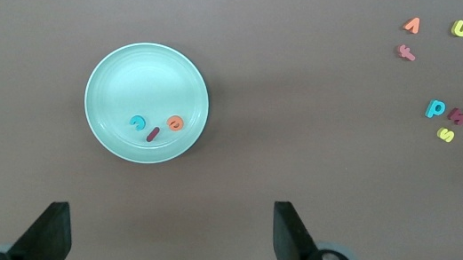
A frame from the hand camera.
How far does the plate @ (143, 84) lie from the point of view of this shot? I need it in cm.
56.6 centimetres.
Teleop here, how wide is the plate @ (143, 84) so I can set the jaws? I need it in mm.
197 millimetres.
